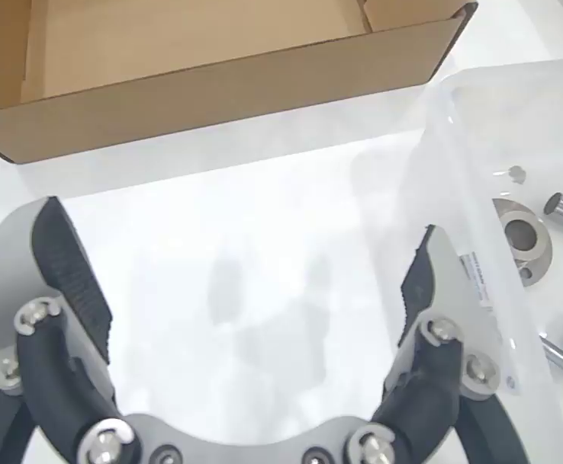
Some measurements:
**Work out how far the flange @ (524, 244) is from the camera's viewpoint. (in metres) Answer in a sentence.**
The flange @ (524, 244) appears at a camera distance of 0.241 m.

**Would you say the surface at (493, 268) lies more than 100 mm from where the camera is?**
yes

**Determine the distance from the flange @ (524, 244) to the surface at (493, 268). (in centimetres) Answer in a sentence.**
As the crow flies, the flange @ (524, 244) to the surface at (493, 268) is 9.8 cm.

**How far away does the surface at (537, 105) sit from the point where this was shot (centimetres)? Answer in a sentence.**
From the viewpoint of this photo, the surface at (537, 105) is 20.7 cm away.

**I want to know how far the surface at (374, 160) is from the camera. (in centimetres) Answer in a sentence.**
The range from the camera to the surface at (374, 160) is 26.5 cm.

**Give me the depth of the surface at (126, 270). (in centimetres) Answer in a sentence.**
From the viewpoint of this photo, the surface at (126, 270) is 23.1 cm away.

